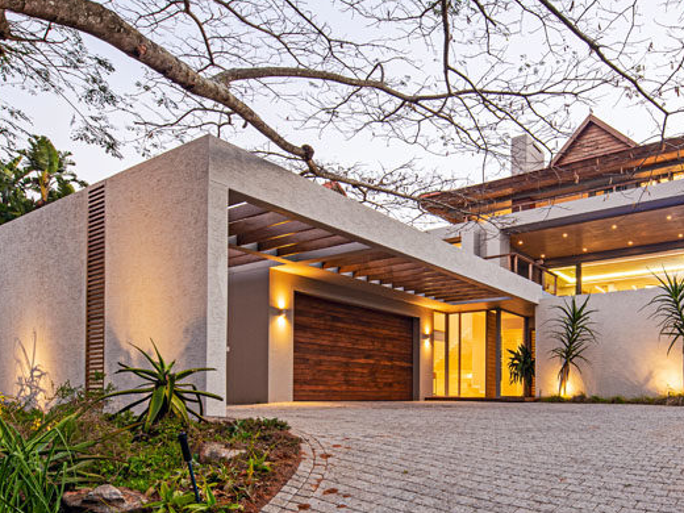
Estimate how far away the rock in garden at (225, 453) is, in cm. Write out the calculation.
Edges: (198, 454), (246, 450)
Real size ≈ 35.5 cm
Size in pixels = √((246 − 198)² + (454 − 450)²) = 48 px
Focal length ≈ 560 px
Depth = focal length × real size ÷ size in pixels = 560 × 35.5 ÷ 48 = 414.2 cm
